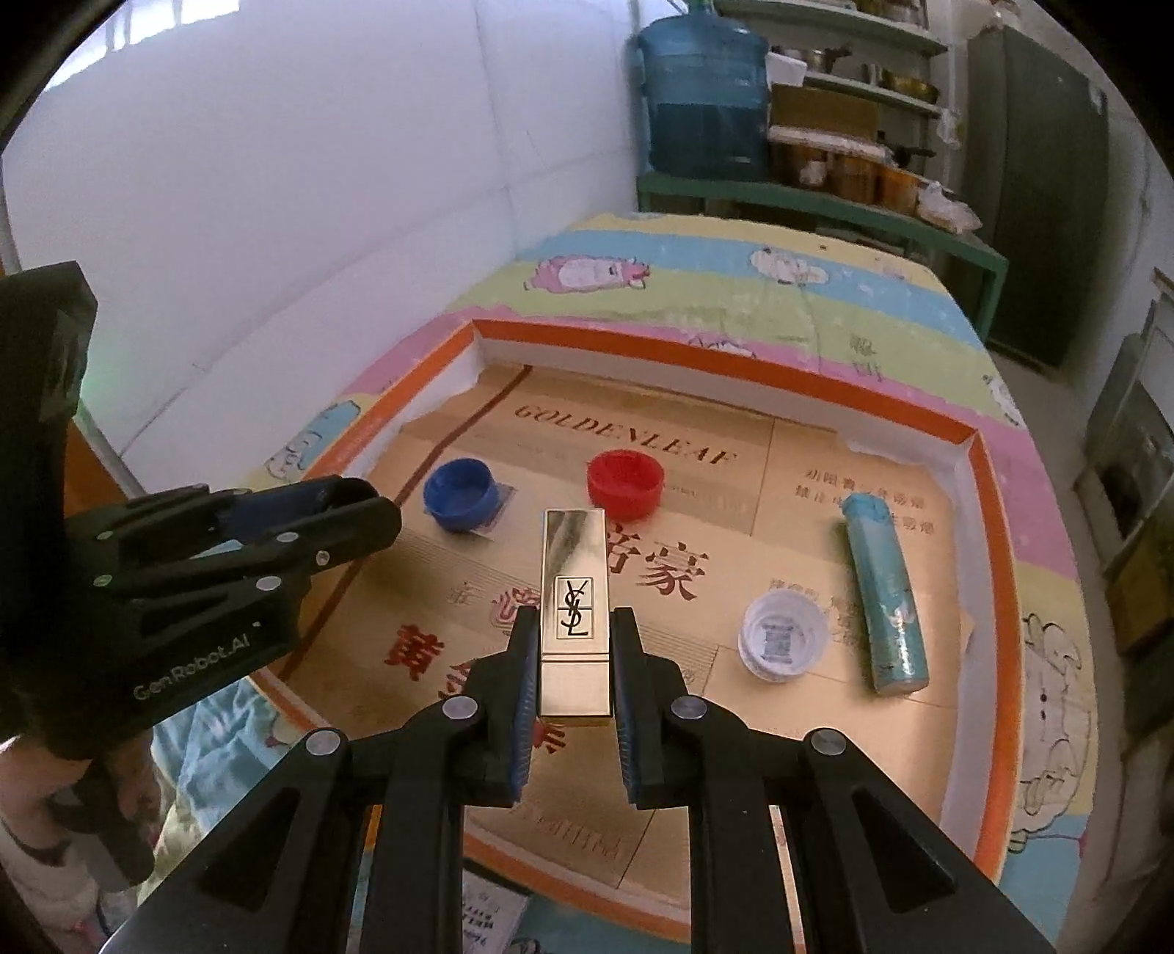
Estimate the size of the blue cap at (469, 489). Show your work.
True size ≈ 3.1 cm
Opposite edges: (437, 522), (490, 469)
Size in the image = sqrt((490 - 437)^2 + (522 - 469)^2) = 75 px
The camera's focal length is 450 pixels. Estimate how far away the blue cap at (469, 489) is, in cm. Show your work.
Depth = focal length * true size / size in the image = 450 * 3.1 / 75 = 18.6 cm
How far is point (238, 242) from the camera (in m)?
0.184
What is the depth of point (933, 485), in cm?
17.4
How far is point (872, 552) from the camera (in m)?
0.145
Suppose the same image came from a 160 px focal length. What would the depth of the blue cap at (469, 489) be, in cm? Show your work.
Depth = focal length * true size / size in the image = 160 * 3.1 / 75 = 6.6 cm
